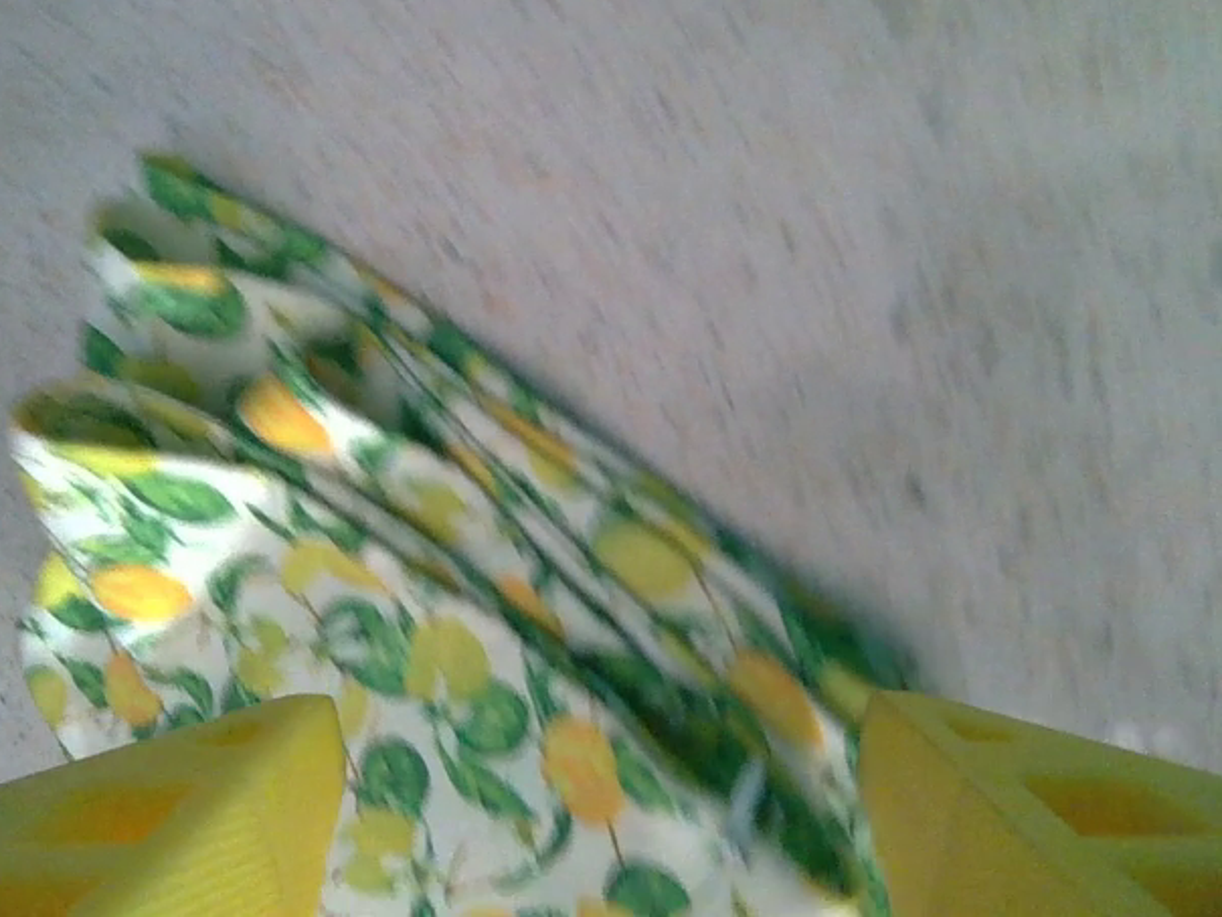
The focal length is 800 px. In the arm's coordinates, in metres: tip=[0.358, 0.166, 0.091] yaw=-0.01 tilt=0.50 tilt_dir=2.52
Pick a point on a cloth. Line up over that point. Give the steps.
Cloth: pixel (294, 490)
Where the gripper would land: (751, 547)
Offset right in the picture ≈ -0.101 m
Offset up in the picture ≈ 0.008 m
Picture right, in the arm's axes = (cos(yaw), sin(yaw)) = (cos(-0.01), sin(-0.01)) = (1.000, -0.010)
Picture up, in the arm's axes = (-sin(yaw), cos(yaw)) = (0.010, 1.000)
Move = offset right × picture right + offset up × picture up = -0.101 × (1.000, -0.010) + 0.008 × (0.010, 1.000) = (-0.101, 0.009) m
Goal = tip + move = (0.358, 0.166) + (-0.101, 0.009) = (0.257, 0.175) m
Distance to move = √((-0.101)² + 0.009²) = 0.101 m
Lined up already (within 0.02 m)? 0.101 ≥ 0.02, so no
